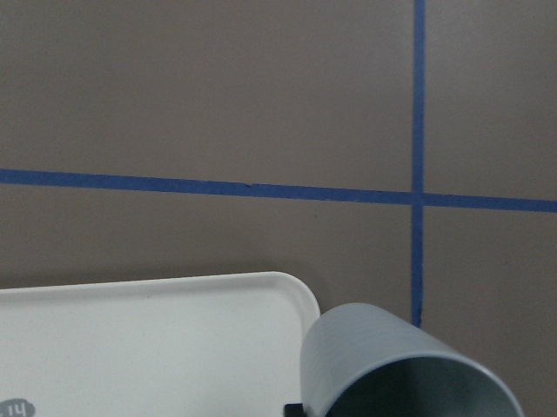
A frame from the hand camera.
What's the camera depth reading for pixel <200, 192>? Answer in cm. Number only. 32.5
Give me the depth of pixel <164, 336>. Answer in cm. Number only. 30.4
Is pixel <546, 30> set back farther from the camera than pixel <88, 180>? Yes.
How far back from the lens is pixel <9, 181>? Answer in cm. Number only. 30.3
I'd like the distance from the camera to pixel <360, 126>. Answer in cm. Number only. 35.8
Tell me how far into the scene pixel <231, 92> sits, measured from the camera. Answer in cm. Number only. 34.2
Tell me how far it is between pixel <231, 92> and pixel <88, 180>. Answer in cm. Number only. 13.5
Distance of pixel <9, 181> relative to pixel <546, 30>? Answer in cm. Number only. 51.3
